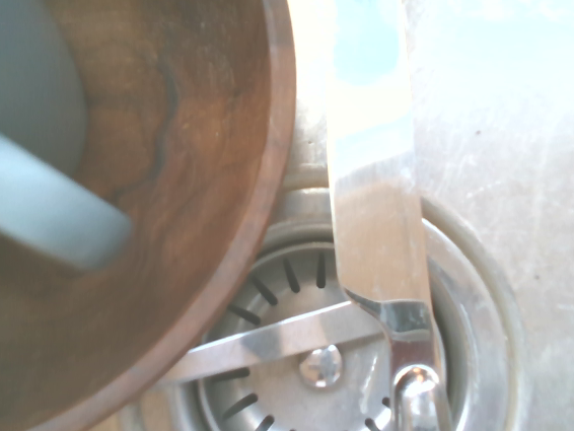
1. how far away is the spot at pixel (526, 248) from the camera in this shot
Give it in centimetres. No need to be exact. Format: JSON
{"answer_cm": 20}
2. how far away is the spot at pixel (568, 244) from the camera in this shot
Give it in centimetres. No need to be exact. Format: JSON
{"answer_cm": 20}
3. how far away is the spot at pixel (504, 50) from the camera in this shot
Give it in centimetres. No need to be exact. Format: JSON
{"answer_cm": 21}
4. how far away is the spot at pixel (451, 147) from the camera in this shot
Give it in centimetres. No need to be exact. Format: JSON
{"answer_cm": 20}
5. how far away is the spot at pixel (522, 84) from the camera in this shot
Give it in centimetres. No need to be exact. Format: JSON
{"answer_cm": 20}
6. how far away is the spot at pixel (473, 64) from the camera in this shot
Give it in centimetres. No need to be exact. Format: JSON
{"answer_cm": 21}
